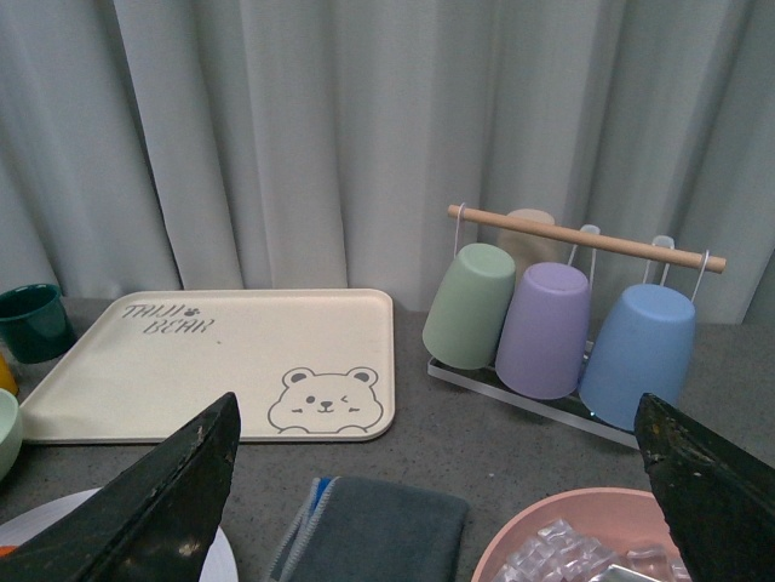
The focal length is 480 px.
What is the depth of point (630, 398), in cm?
38.7
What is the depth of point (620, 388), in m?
0.389
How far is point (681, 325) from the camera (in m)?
0.355
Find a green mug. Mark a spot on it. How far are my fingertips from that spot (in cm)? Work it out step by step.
Where the fingertips would meet: at (425, 405), depth ≈ 10.0 cm
Green mug: at (32, 318), depth ≈ 54.0 cm
Ahead = object depth - fingertip depth = 54.0 - 10.0 = 44.0 cm
Right of the fingertips ≈ -41.0 cm
Down from the fingertips ≈ 0.2 cm
Straight-line distance = √(ahead² + right² + down²) = √(44.0² + (-41.0)² + 0.2²) = 60.1 cm
